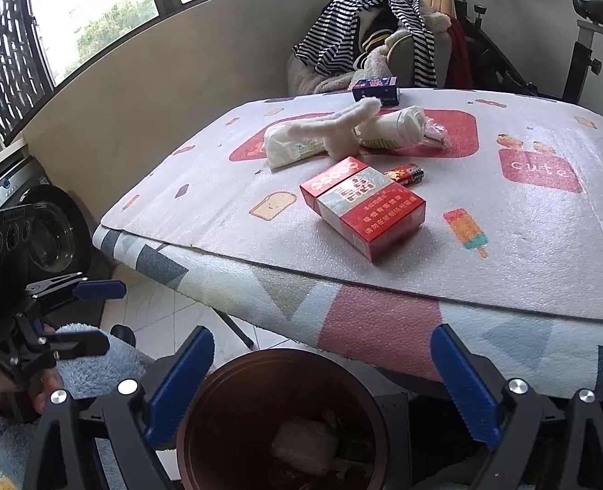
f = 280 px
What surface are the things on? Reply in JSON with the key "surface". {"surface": "table with a patterned cover"}
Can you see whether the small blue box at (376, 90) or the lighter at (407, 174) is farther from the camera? small blue box
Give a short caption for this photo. Gripper facing a cluttered indoor table
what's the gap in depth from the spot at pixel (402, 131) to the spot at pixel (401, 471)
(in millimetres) 109
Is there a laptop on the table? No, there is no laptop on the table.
